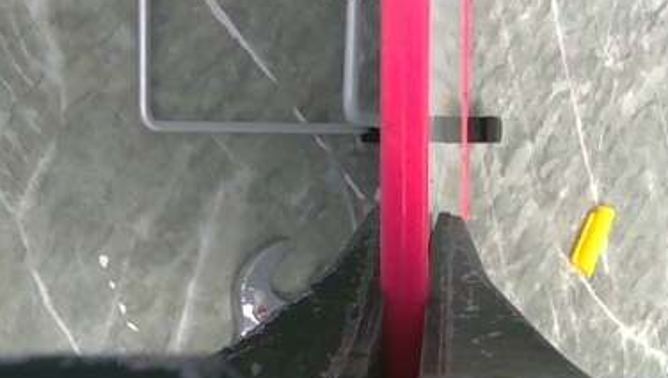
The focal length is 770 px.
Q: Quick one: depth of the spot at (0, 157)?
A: About 0.297 m.
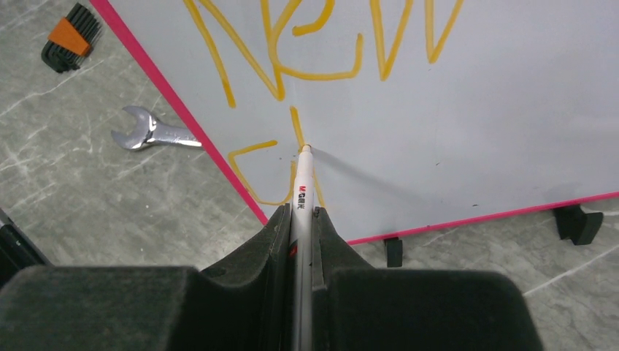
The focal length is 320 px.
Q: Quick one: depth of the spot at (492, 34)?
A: About 0.134 m.
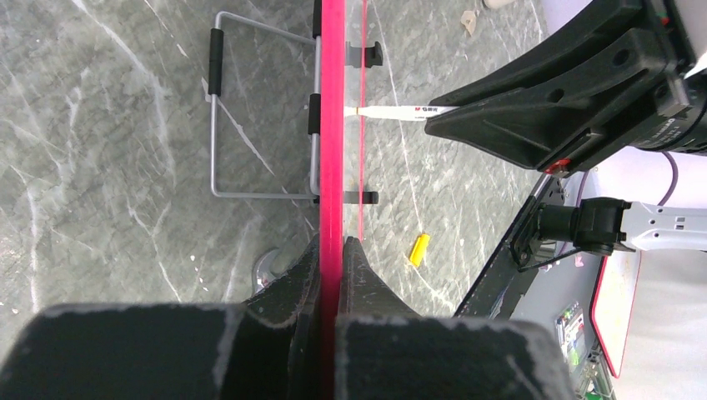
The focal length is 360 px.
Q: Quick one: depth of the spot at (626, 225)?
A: About 0.514 m.
